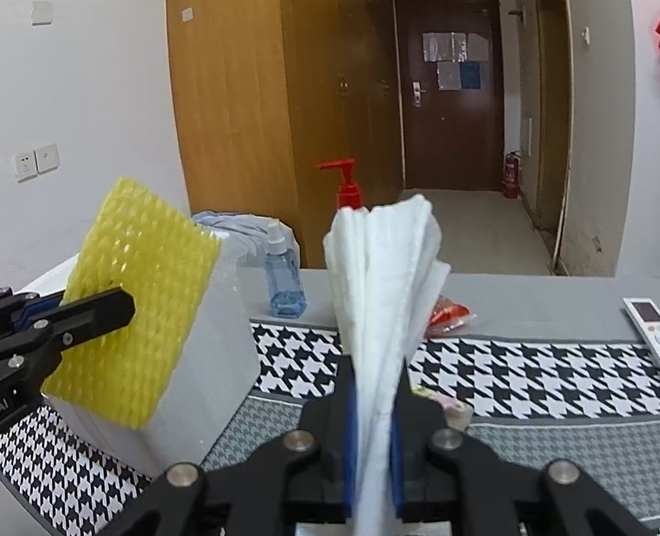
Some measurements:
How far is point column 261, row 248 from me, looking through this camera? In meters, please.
Around 1.43 metres.
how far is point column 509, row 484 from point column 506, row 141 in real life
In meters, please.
Around 3.89 metres.
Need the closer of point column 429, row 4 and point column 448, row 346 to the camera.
Point column 448, row 346.
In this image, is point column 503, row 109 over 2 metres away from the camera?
Yes.
